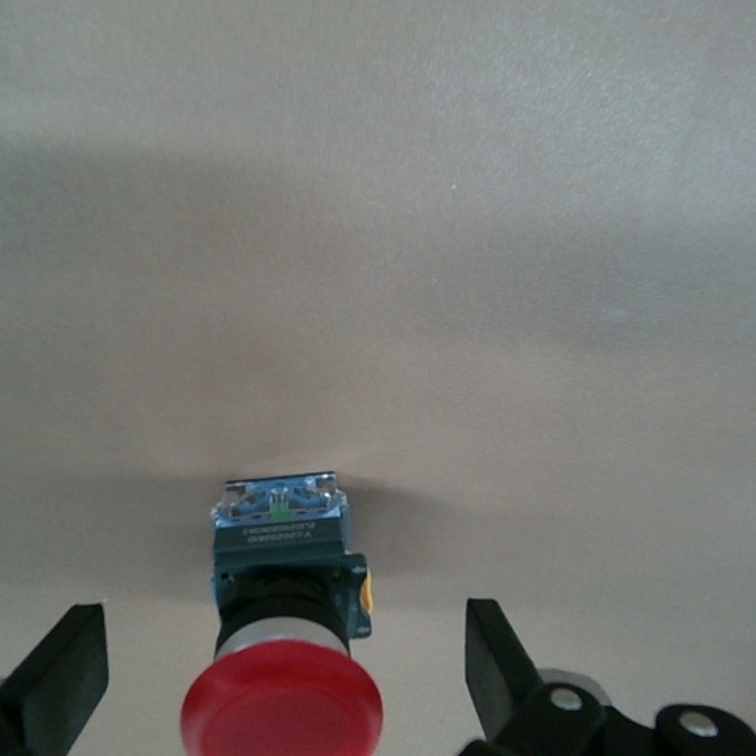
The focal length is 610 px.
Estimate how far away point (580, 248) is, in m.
0.160
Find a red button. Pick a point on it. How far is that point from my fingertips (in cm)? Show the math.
Where the fingertips would meet: pixel (289, 615), depth ≈ 16.4 cm
Red button: pixel (282, 718), depth ≈ 10.9 cm
Forward = object depth - fingertip depth = 10.9 - 16.4 = -5.5 cm
Right of the fingertips ≈ 0.2 cm
Down from the fingertips ≈ -0.2 cm
Total distance = √(forward² + right² + down²) = √((-5.5)² + 0.2² + (-0.2)²) = 5.5 cm
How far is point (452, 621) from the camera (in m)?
0.202
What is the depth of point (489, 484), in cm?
18.4
